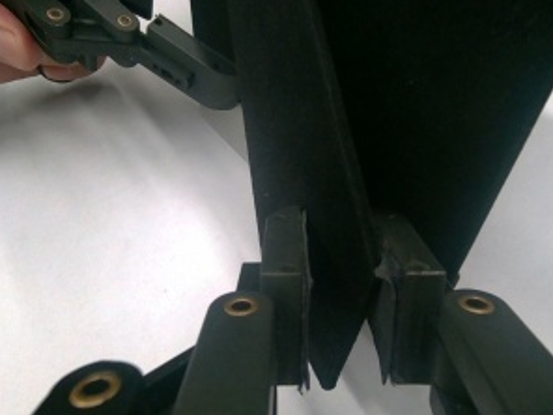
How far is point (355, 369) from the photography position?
0.417 feet

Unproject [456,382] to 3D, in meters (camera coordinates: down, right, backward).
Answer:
(0.027, 0.028, -0.061)

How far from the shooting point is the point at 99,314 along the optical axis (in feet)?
0.531

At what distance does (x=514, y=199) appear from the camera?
0.150m

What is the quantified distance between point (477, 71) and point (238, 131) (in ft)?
0.485

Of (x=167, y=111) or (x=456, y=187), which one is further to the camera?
(x=167, y=111)

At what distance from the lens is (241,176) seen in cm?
18.9

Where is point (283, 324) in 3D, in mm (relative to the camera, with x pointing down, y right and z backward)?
(20, 1, -70)

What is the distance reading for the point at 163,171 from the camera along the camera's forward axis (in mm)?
204

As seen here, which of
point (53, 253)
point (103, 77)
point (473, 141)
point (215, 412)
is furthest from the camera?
point (103, 77)

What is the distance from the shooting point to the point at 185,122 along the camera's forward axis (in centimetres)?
22.3

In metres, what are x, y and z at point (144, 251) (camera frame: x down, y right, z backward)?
(0.019, -0.056, -0.176)

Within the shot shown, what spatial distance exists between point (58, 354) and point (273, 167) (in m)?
0.116

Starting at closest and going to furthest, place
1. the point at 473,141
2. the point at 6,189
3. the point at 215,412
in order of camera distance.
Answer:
the point at 215,412, the point at 473,141, the point at 6,189

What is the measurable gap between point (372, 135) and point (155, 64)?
112mm

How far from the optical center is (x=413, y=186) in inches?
3.55

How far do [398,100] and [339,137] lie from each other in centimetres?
1.8

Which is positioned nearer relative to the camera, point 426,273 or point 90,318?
point 426,273

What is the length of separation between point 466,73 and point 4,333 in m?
0.187

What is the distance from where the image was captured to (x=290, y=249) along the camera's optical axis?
0.252 feet

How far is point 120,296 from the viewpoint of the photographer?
0.165 m

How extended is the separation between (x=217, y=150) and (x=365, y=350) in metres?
0.120

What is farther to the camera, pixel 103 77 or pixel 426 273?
pixel 103 77
